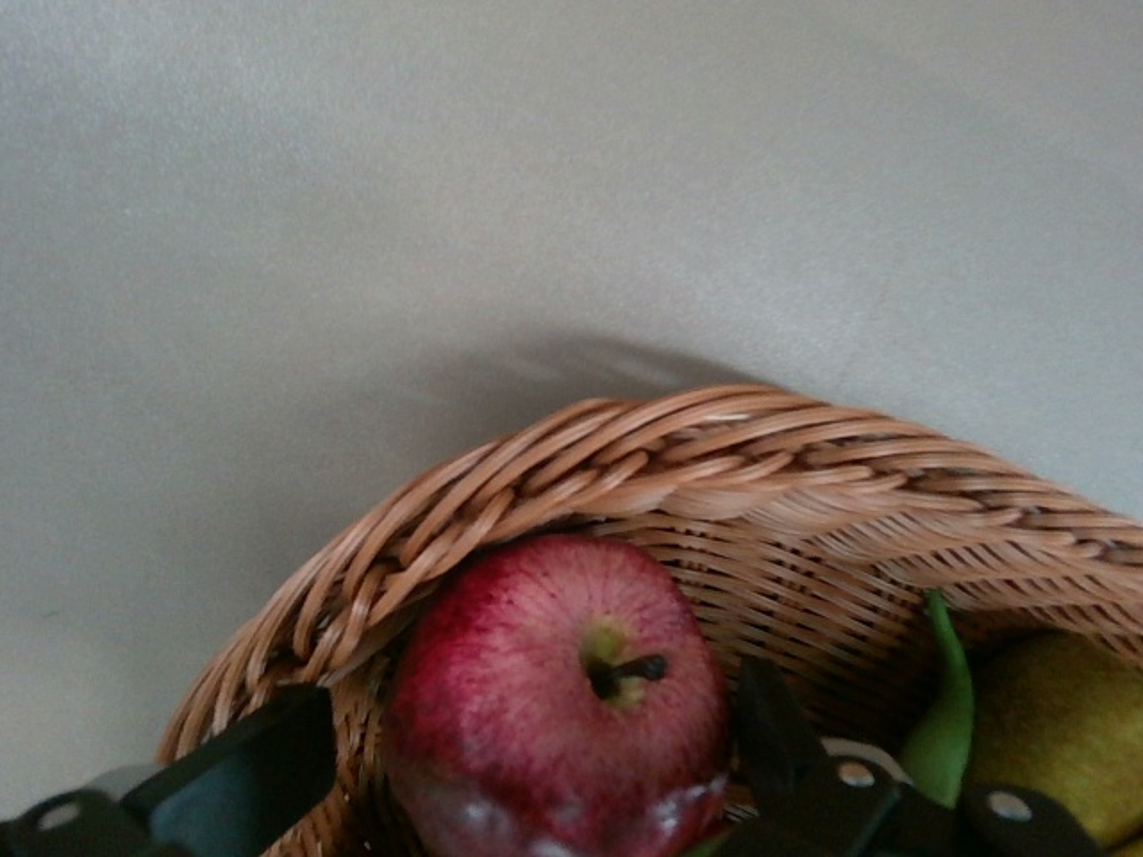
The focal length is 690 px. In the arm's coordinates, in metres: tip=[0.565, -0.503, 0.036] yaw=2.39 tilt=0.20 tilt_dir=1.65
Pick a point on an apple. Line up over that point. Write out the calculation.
Apple: pixel (556, 697)
Spot straight below the gripper: (533, 697)
Error right in the image ≈ 0.002 m
Error up in the image ≈ 0.023 m
Image right, in the arm's axes = (cos(yaw), sin(yaw)) = (cos(2.39), sin(2.39)) = (-0.731, 0.683)
Image up, in the arm's axes = (-sin(yaw), cos(yaw)) = (-0.683, -0.731)
Move = error right * image right + error up * image up = 0.002 * (-0.731, 0.683) + 0.023 * (-0.683, -0.731) = (-0.017, -0.015) m
Target = tip + move = (0.565, -0.503) + (-0.017, -0.015) = (0.548, -0.518) m
Length of the move = sqrt((-0.017)^2 + (-0.015)^2) = 0.023 m
Already lined up (within 0.02 m)? 0.023 >= 0.02, so no
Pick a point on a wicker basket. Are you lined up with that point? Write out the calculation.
Wicker basket: pixel (715, 456)
Spot straight below the gripper: (533, 697)
Error right in the image ≈ 0.036 m
Error up in the image ≈ 0.062 m
Image right, in the arm's axes = (cos(yaw), sin(yaw)) = (cos(2.39), sin(2.39)) = (-0.731, 0.683)
Image up, in the arm's axes = (-sin(yaw), cos(yaw)) = (-0.683, -0.731)
Move = error right * image right + error up * image up = 0.036 * (-0.731, 0.683) + 0.062 * (-0.683, -0.731) = (-0.069, -0.021) m
Target = tip + move = (0.565, -0.503) + (-0.069, -0.021) = (0.496, -0.524) m
Length of the move = sqrt((-0.069)^2 + (-0.021)^2) = 0.072 m
Lined up (within 0.02 m)? 0.072 >= 0.02, so no
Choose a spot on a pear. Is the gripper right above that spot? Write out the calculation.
Pear: pixel (1072, 716)
Spot straight below the gripper: (533, 697)
Error right in the image ≈ 0.129 m
Error up in the image ≈ -0.009 m
Image right, in the arm's axes = (cos(yaw), sin(yaw)) = (cos(2.39), sin(2.39)) = (-0.731, 0.683)
Image up, in the arm's axes = (-sin(yaw), cos(yaw)) = (-0.683, -0.731)
Move = error right * image right + error up * image up = 0.129 * (-0.731, 0.683) + (-0.009) * (-0.683, -0.731) = (-0.088, 0.095) m
Target = tip + move = (0.565, -0.503) + (-0.088, 0.095) = (0.477, -0.408) m
Length of the move = sqrt((-0.088)^2 + 0.095^2) = 0.129 m
Lined up (within 0.02 m)? 0.129 >= 0.02, so no
